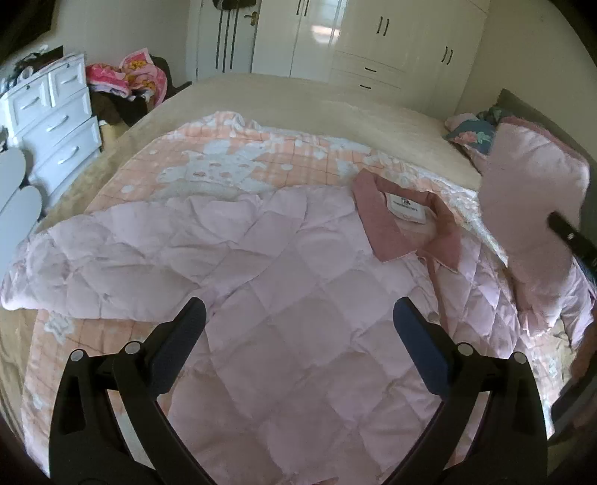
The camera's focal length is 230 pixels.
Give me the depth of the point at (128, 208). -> Approximately 26.6 centimeters.
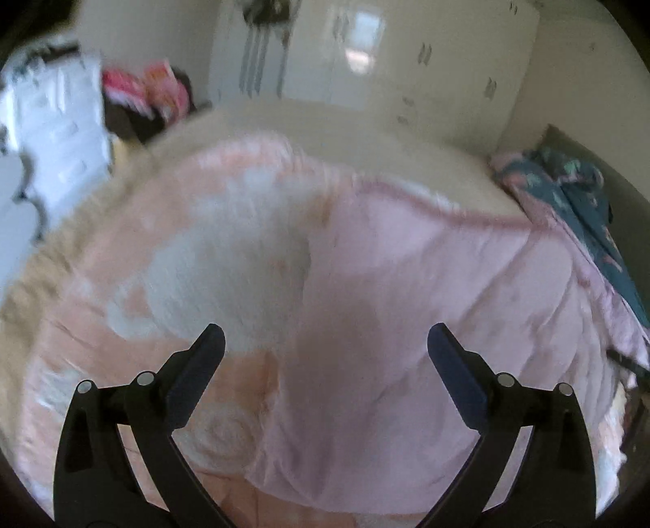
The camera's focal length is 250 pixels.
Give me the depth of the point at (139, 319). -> Approximately 19.3 centimeters.
